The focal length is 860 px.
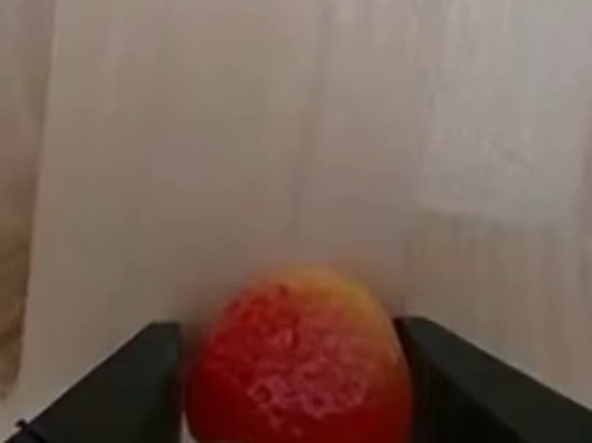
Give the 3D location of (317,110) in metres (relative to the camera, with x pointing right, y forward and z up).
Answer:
(0.002, 0.104, 0.014)

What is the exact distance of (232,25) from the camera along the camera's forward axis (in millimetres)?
102

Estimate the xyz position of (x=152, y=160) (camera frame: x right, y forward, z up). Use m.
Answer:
(-0.018, 0.103, 0.007)

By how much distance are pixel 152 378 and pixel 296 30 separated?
0.04 m

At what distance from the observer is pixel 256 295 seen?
10.0 centimetres

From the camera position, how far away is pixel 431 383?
0.09m

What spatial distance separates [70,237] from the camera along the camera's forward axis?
0.10 meters

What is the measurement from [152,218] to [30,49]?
25mm

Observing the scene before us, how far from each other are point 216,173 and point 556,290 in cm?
4.5

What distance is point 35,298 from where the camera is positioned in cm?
10.5

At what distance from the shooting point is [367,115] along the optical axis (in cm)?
10.5

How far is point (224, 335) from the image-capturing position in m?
0.10

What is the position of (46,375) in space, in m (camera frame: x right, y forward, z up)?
(-0.032, 0.107, -0.020)

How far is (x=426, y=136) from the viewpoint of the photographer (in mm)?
106

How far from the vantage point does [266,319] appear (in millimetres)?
96

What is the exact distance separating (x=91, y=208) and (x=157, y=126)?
13 mm

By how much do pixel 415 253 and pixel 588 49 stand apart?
0.03 meters

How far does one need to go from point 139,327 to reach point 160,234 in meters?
0.01
